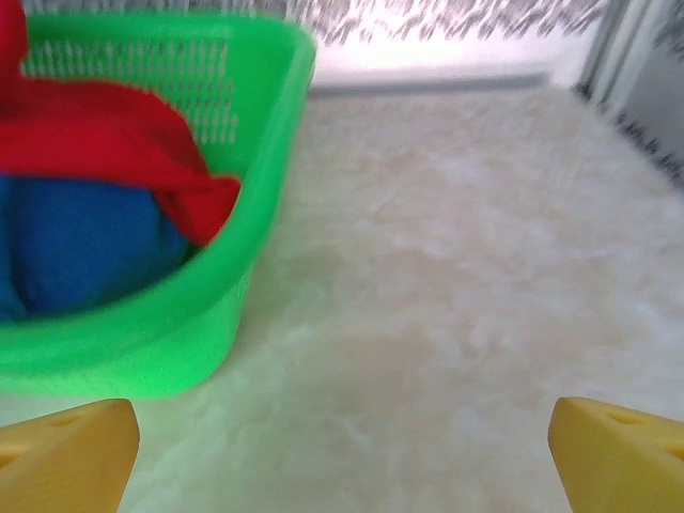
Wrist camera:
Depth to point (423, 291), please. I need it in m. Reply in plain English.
From where the picture was taken, point (423, 291) is about 0.238 m away.
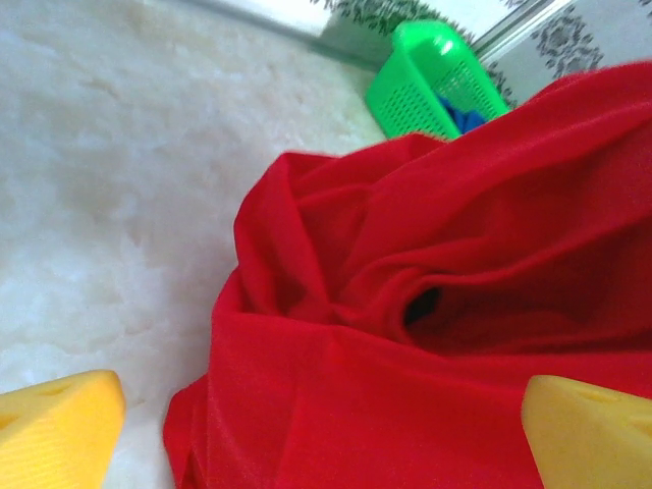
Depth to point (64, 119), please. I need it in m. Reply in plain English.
From where the picture was taken, point (64, 119) is about 0.288 m away.
